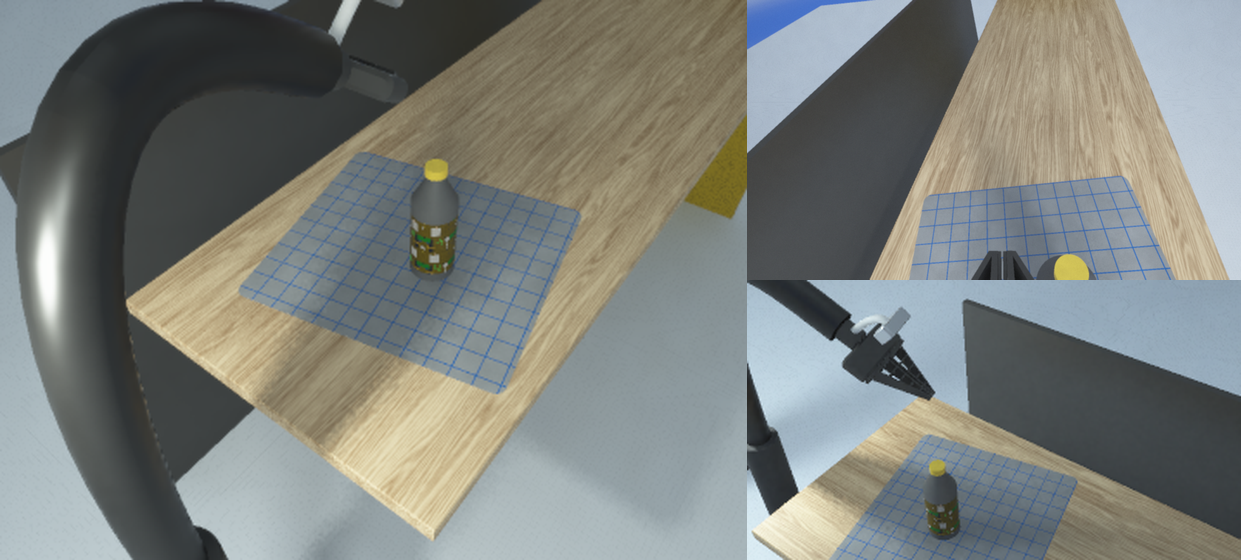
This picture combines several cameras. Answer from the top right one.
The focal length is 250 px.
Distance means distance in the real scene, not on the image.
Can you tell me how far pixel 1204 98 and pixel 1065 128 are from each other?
1743mm

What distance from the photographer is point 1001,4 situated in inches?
49.12

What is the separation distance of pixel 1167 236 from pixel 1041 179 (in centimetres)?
22.8

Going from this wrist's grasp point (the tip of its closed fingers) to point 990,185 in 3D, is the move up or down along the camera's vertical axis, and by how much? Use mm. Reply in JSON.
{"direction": "down", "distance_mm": 33}

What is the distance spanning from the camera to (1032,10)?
1.136 meters

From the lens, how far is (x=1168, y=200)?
44.6 cm

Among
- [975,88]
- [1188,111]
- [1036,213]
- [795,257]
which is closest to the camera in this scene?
[1036,213]

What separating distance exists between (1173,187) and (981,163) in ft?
1.236

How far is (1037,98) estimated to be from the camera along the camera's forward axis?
2.287 feet

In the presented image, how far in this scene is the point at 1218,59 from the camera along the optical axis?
2010mm

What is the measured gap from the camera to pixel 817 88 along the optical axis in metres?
0.550

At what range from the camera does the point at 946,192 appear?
1.722 ft

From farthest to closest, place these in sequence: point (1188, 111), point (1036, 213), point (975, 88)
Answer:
point (1188, 111), point (975, 88), point (1036, 213)

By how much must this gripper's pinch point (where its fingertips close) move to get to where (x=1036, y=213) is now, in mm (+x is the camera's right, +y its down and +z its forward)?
(75, 75, 336)

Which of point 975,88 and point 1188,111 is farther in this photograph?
point 1188,111

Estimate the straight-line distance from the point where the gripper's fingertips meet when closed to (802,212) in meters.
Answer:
0.555

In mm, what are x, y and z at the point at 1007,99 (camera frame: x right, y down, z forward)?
(37, -114, 711)

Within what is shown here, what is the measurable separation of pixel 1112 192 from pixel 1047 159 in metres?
0.144

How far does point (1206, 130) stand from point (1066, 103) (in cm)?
142.8

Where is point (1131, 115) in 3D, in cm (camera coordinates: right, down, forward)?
(33.3, -5.8, 60.2)

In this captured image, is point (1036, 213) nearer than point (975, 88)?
Yes

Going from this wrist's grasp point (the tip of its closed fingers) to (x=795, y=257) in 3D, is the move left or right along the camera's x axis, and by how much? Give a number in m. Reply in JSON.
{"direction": "left", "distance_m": 0.400}

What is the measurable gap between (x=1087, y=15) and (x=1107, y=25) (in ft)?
0.401

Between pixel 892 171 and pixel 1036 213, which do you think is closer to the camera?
pixel 1036 213

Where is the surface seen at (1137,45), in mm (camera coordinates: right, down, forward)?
(1338, -873, 2313)

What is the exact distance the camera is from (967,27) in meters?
1.452

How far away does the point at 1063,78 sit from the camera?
29.39 inches
